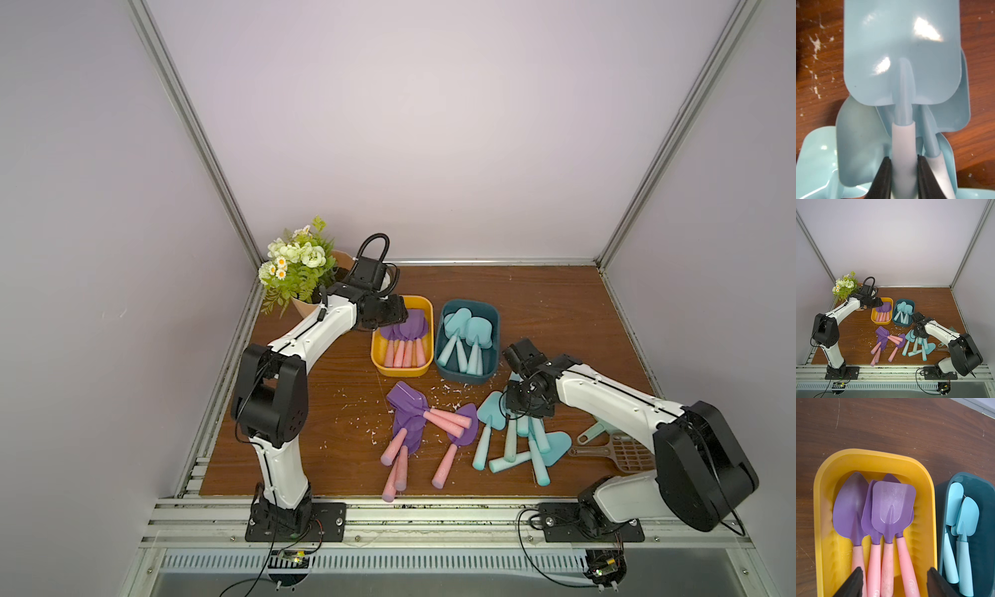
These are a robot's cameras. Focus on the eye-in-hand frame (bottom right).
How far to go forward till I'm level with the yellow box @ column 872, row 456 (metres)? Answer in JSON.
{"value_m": 0.092}
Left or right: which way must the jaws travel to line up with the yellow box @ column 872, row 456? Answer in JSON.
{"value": "left"}
